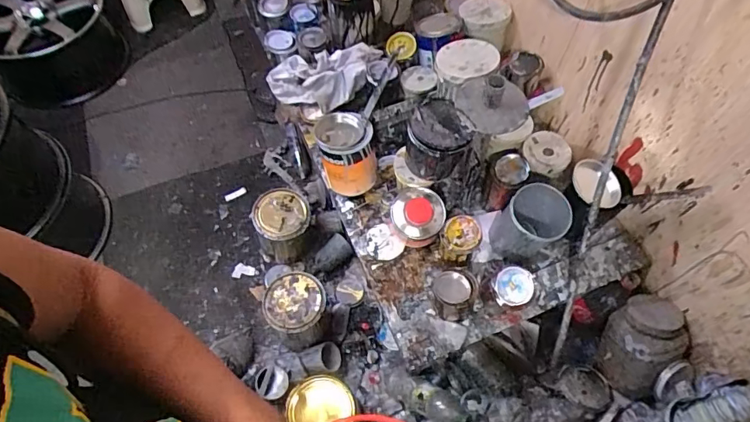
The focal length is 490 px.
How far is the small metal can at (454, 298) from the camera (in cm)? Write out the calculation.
Opposite edges: (454, 269), (454, 321)
Actual size ~ 9.2 cm
Size in pixels = 321 - 269 = 52 px
Depth = focal length * actual size / size in pixels = 490 * 9.2 / 52 = 86.7 cm
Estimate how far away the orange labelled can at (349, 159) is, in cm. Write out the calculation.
Opposite edges: (347, 112), (347, 197)
Actual size ~ 17.0 cm
Size in pixels = 197 - 112 = 85 px
Depth = focal length * actual size / size in pixels = 490 * 17.0 / 85 = 98.0 cm
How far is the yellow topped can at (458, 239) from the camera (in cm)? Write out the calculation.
Opposite edges: (460, 215), (460, 263)
Actual size ~ 9.0 cm
Size in pixels = 263 - 215 = 48 px
Depth = focal length * actual size / size in pixels = 490 * 9.0 / 48 = 91.9 cm
